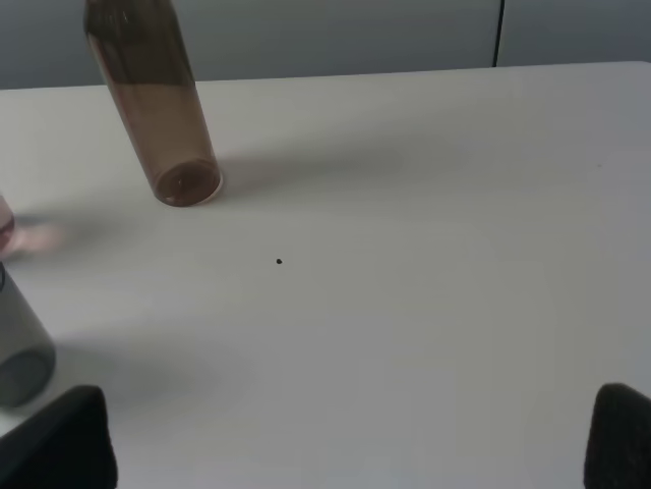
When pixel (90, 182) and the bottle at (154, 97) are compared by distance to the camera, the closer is the bottle at (154, 97).
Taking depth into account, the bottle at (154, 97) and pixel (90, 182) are 0.15 m apart.
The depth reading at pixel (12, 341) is 0.39 m.
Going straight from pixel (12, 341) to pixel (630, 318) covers 0.41 m.
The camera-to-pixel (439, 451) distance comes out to 0.38 m.
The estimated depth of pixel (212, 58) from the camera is 0.81 m.
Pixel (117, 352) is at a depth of 0.44 m.
